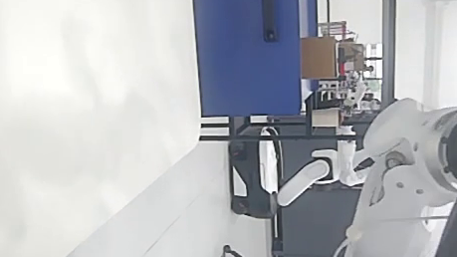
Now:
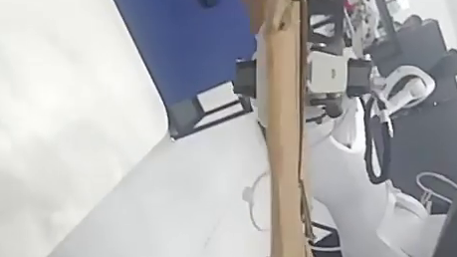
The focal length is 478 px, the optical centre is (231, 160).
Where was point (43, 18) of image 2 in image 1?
[142, 2]
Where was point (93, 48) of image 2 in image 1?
[168, 44]
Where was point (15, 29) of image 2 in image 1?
[121, 5]
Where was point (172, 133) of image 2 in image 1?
hidden
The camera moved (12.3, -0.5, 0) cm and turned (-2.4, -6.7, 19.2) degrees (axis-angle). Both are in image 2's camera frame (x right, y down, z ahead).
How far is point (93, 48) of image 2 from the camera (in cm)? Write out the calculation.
In image 1: (168, 44)
Lens distortion: small
Without the rotation = (168, 44) rotated by (2.4, 6.7, -19.2) degrees = (185, 43)
Parallax in x = 185 - 93 = 92 px
Pixels from centre = 185 - 231 = -46 px
Depth = (focal length * move right - pixels from centre * move ahead) / parallax = (478 * 12.3 - (-46) * 0) / 92 = (5879.4 - 0) / 92 = 5879.4 / 92 = 63.9 cm
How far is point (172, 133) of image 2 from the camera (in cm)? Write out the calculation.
In image 1: hidden, so can't triangulate
Estimated depth ≈ 222.2 cm
